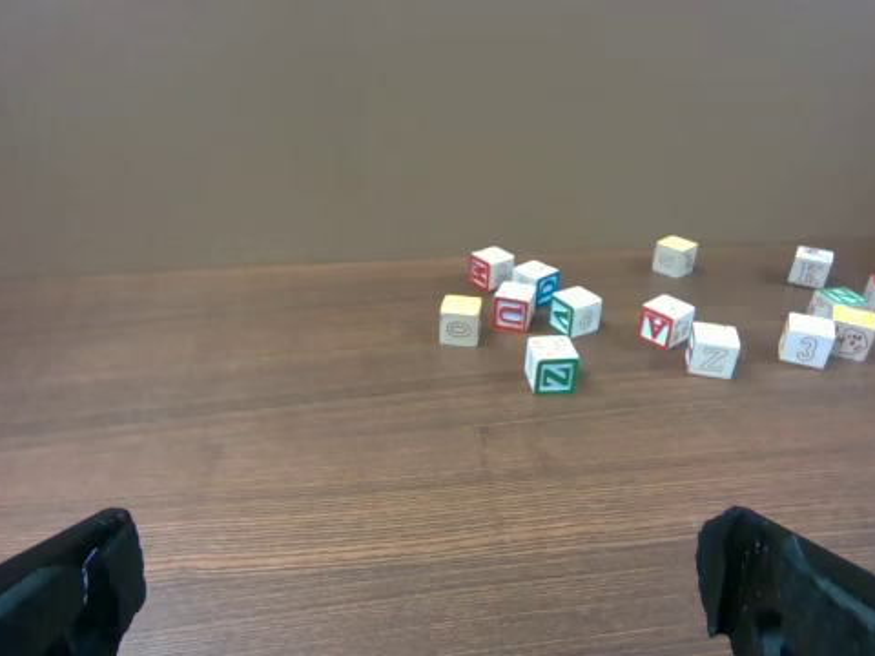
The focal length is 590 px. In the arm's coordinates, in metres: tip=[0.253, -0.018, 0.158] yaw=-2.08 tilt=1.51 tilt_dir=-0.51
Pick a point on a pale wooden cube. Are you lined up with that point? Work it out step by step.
Pale wooden cube: pixel (808, 330)
Spot straight below the gripper: below the image
Gap right in the image ≈ 0.282 m
Gap up in the image ≈ 0.315 m
Image right, in the arm's axes = (cos(yaw), sin(yaw)) = (cos(-2.08), sin(-2.08)) = (-0.487, -0.873)
Image up, in the arm's axes = (-sin(yaw), cos(yaw)) = (0.873, -0.487)
Move = gap right × image right + gap up × image up = 0.282 × (-0.487, -0.873) + 0.315 × (0.873, -0.487) = (0.138, -0.400) m
Target = tip + move = (0.253, -0.018) + (0.138, -0.400) = (0.391, -0.418) m
Distance to move = √(0.138² + (-0.400)²) = 0.423 m
Lined up (within 0.02 m)? 0.423 ≥ 0.02, so no
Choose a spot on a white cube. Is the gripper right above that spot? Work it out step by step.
White cube: pixel (573, 317)
Spot straight below the gripper: below the image
Gap right in the image ≈ 0.114 m
Gap up in the image ≈ 0.351 m
Image right, in the arm's axes = (cos(yaw), sin(yaw)) = (cos(-2.08), sin(-2.08)) = (-0.487, -0.873)
Image up, in the arm's axes = (-sin(yaw), cos(yaw)) = (0.873, -0.487)
Move = gap right × image right + gap up × image up = 0.114 × (-0.487, -0.873) + 0.351 × (0.873, -0.487) = (0.251, -0.270) m
Target = tip + move = (0.253, -0.018) + (0.251, -0.270) = (0.504, -0.288) m
Distance to move = √(0.251² + (-0.270)²) = 0.369 m
Lined up (within 0.02 m)? 0.369 ≥ 0.02, so no
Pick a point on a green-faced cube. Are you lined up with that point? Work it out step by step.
Green-faced cube: pixel (553, 358)
Spot straight below the gripper: below the image
Gap right in the image ≈ 0.085 m
Gap up in the image ≈ 0.277 m
Image right, in the arm's axes = (cos(yaw), sin(yaw)) = (cos(-2.08), sin(-2.08)) = (-0.487, -0.873)
Image up, in the arm's axes = (-sin(yaw), cos(yaw)) = (0.873, -0.487)
Move = gap right × image right + gap up × image up = 0.085 × (-0.487, -0.873) + 0.277 × (0.873, -0.487) = (0.200, -0.209) m
Target = tip + move = (0.253, -0.018) + (0.200, -0.209) = (0.453, -0.227) m
Distance to move = √(0.200² + (-0.209)²) = 0.289 m
Lined up (within 0.02 m)? 0.289 ≥ 0.02, so no
